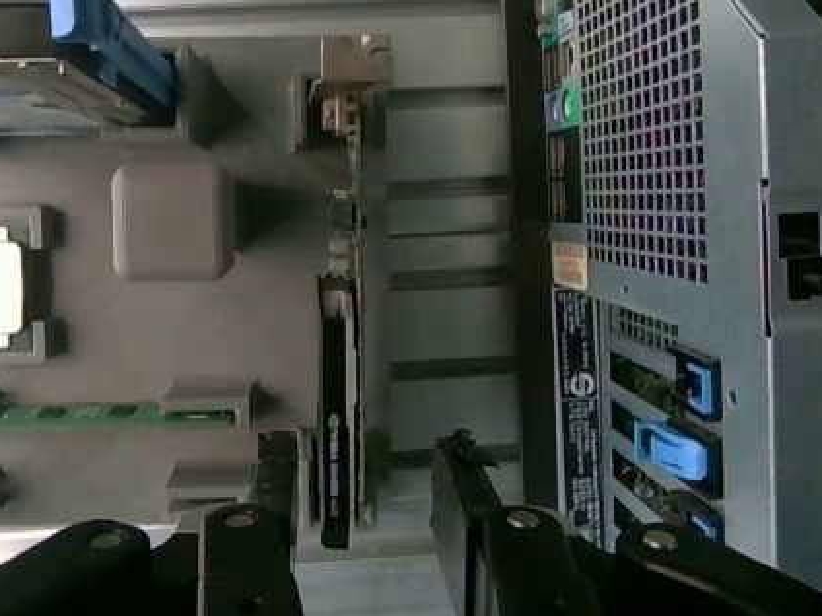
Question: Would you mind estimating how wide the holder at (173, 220) is in mm? Answer in a sentence.
Answer: The real-world width of the holder at (173, 220) is close to 30 mm.

Question: Next: the gpu at (335, 410) or the holder at (173, 220), which is closer to the camera? Answer in a sentence.
Answer: Measured from the camera, the closer of the gpu at (335, 410) and the holder at (173, 220) is the holder.

Question: distance the gpu at (335, 410) and the holder at (173, 220)
In mm, please. Answer in a sentence.
Answer: Taking depth into account, the gpu at (335, 410) and the holder at (173, 220) are 101 mm apart.

